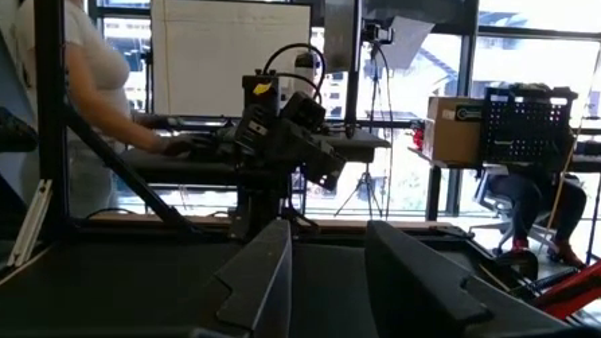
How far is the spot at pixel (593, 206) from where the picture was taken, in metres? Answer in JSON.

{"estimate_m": 3.118}

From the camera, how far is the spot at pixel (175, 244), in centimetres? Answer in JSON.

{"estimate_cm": 75.3}

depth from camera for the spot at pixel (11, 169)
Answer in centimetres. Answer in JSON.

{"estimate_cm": 276.2}

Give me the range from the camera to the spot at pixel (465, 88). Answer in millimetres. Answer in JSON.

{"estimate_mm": 3630}

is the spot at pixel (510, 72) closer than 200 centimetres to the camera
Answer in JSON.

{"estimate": false}

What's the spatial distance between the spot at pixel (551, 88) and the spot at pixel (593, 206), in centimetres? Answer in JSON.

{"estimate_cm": 124.0}

